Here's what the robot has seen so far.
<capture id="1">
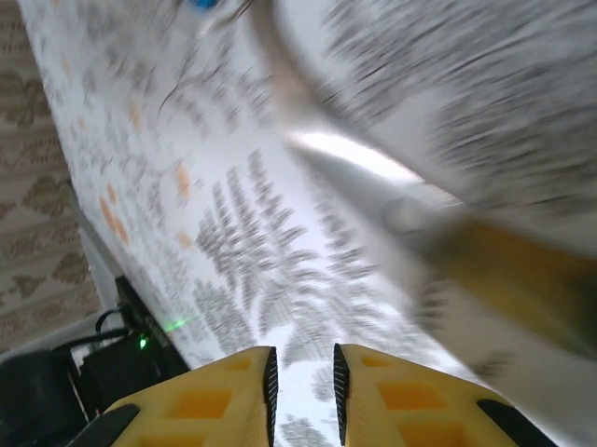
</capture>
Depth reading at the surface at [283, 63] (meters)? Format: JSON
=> {"value_m": 0.103}
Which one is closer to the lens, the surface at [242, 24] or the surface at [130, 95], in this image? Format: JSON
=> {"value": "surface at [242, 24]"}
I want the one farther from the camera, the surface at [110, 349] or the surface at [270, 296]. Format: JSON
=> {"value": "surface at [110, 349]"}
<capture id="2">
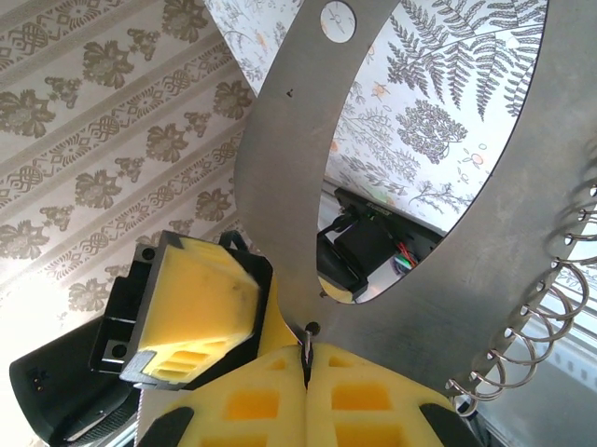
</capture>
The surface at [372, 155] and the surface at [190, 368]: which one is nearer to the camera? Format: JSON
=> {"value": "surface at [190, 368]"}
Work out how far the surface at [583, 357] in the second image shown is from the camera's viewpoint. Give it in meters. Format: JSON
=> {"value_m": 0.302}
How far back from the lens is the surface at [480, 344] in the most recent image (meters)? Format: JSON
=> {"value_m": 0.149}
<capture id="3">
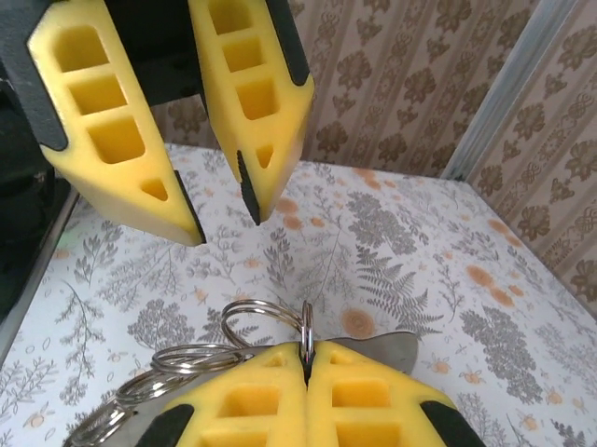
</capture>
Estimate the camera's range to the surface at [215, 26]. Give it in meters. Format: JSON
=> {"value_m": 0.100}
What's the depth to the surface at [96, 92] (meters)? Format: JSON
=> {"value_m": 0.090}
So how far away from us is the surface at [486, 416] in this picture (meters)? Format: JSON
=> {"value_m": 0.354}
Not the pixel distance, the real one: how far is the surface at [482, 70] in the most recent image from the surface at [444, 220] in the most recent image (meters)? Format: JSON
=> {"value_m": 0.325}
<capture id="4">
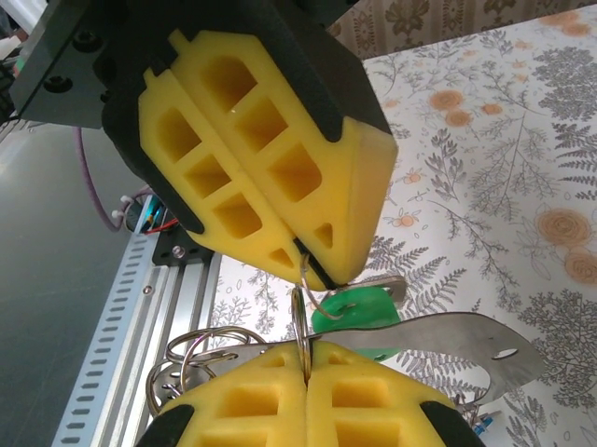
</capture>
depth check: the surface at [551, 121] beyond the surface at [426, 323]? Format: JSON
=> {"value": true}
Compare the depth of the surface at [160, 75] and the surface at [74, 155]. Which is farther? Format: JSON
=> {"value": "surface at [74, 155]"}
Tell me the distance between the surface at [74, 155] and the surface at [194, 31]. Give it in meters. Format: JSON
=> {"value_m": 0.659}
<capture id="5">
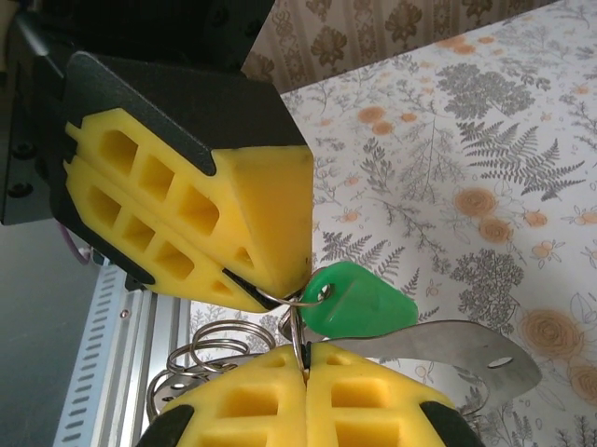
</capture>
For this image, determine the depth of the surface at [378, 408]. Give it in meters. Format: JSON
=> {"value_m": 0.067}
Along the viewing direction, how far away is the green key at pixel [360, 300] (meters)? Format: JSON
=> {"value_m": 0.105}
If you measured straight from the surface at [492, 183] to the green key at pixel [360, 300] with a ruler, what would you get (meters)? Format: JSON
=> {"value_m": 0.347}
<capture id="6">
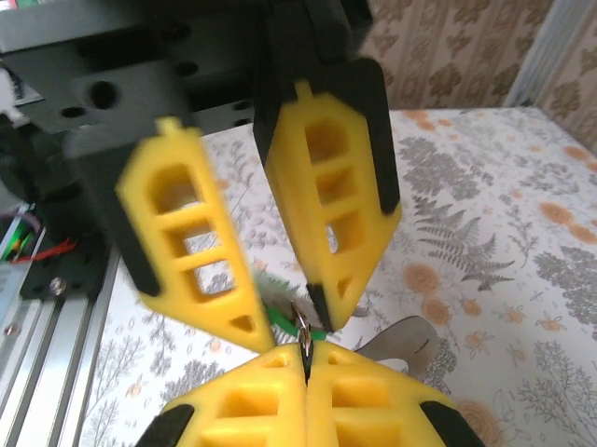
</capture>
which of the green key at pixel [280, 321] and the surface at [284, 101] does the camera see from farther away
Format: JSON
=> {"value": "green key at pixel [280, 321]"}
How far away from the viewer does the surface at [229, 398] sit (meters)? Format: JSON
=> {"value_m": 0.070}
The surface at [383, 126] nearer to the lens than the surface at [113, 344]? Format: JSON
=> {"value": true}
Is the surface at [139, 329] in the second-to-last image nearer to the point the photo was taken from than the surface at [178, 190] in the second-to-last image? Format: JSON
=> {"value": false}
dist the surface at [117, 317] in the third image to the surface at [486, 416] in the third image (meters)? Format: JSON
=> {"value_m": 0.369}
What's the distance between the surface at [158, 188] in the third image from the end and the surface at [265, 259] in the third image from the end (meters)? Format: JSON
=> {"value_m": 0.032}
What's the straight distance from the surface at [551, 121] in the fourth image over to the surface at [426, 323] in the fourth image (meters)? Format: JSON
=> {"value_m": 0.381}
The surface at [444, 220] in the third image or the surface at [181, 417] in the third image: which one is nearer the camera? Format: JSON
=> {"value": "surface at [181, 417] in the third image"}
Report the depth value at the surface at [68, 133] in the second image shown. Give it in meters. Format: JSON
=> {"value_m": 0.543}
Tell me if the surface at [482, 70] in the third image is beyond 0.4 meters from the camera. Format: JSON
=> {"value": true}
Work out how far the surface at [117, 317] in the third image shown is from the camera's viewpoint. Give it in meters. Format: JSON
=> {"value_m": 0.338}
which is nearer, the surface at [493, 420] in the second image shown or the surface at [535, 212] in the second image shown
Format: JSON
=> {"value": "surface at [535, 212] in the second image shown"}
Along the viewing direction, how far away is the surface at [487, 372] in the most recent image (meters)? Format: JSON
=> {"value_m": 0.326}
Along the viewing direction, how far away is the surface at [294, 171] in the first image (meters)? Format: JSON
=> {"value_m": 0.116}
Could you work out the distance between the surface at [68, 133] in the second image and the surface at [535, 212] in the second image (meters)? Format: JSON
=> {"value_m": 0.610}
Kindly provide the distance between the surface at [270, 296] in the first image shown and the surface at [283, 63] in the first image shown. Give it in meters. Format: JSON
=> {"value_m": 0.094}
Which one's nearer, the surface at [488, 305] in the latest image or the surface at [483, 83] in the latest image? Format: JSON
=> {"value": "surface at [488, 305] in the latest image"}
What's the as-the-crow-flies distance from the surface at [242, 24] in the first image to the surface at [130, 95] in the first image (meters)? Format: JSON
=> {"value_m": 0.123}
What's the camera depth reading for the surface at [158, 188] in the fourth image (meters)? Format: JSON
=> {"value_m": 0.090}
